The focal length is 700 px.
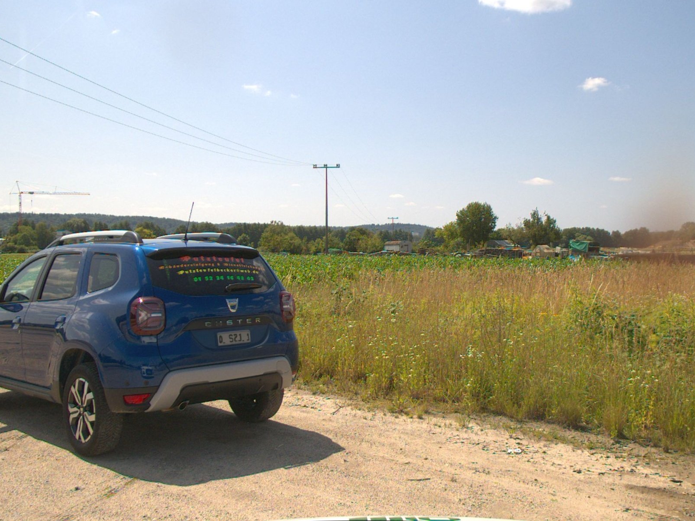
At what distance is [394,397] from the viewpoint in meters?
7.56

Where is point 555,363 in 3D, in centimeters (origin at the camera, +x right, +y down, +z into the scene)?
(220, 103, 735)

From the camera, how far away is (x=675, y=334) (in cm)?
680

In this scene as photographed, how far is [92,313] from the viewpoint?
542 cm

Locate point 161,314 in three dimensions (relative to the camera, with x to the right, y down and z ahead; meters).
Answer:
(-1.35, 0.38, 5.14)

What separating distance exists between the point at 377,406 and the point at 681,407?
286 centimetres

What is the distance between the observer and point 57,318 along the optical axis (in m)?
5.83

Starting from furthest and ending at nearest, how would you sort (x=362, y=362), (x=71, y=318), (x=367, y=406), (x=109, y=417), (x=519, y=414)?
(x=362, y=362), (x=367, y=406), (x=519, y=414), (x=71, y=318), (x=109, y=417)

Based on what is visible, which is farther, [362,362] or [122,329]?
[362,362]

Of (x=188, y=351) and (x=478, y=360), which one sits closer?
(x=188, y=351)

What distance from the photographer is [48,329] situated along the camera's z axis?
5.64m

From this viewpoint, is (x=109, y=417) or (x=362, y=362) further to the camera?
(x=362, y=362)

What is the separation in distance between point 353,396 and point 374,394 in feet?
0.81

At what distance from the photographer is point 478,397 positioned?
23.2ft

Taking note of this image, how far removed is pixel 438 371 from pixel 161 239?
3.19m

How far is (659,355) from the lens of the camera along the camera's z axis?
697cm

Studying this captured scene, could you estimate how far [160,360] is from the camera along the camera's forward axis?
512 centimetres

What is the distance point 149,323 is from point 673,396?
14.3ft

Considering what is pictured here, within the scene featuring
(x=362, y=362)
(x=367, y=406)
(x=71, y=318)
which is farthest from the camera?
(x=362, y=362)

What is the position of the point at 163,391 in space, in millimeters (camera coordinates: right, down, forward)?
(-1301, 888, 5027)

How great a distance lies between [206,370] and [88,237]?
1.68 meters

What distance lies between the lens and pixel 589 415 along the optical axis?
6481 millimetres

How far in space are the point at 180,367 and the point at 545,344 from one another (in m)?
4.17
